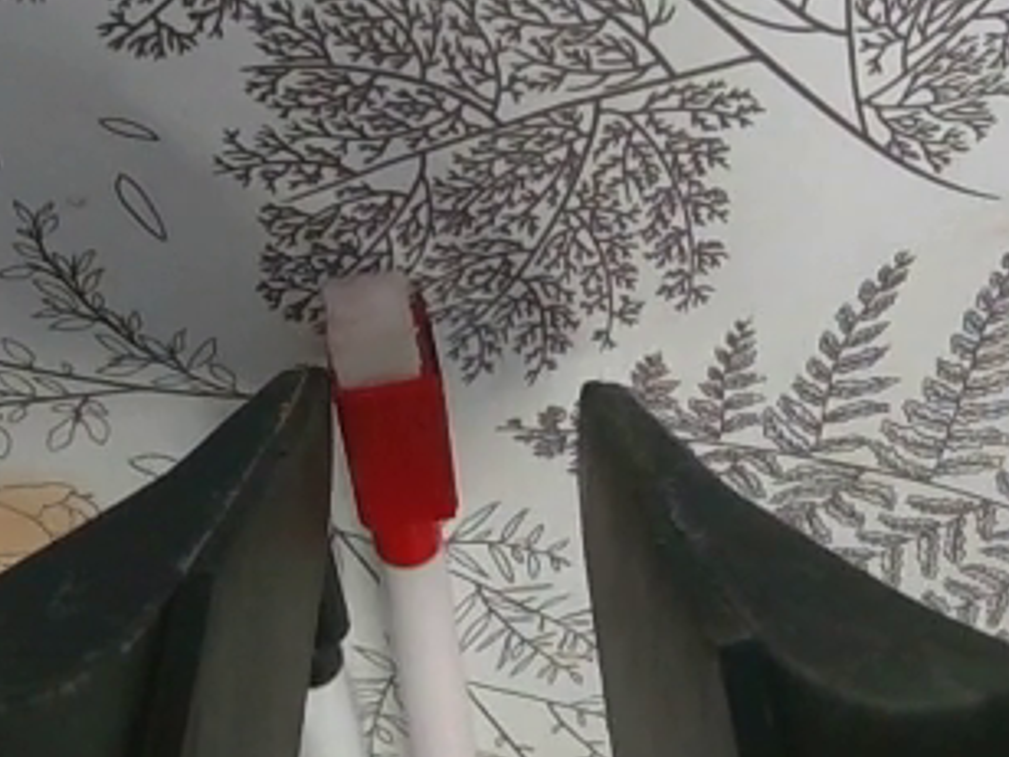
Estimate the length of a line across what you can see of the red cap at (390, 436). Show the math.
Actual size: about 1.2 cm
Opposite edges: (345, 444), (445, 427)
Size in the image = sqrt((445 - 345)^2 + (444 - 427)^2) = 101 px
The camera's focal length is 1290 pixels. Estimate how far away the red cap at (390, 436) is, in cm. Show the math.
Distance from the camera = focal length * actual size / size in the image = 1290 * 1.2 / 101 = 15.3 cm
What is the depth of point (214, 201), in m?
0.137
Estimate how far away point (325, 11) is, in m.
0.126
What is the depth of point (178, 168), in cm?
13.4
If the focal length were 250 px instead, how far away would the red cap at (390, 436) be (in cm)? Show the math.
Distance from the camera = focal length * actual size / size in the image = 250 * 1.2 / 101 = 3.0 cm
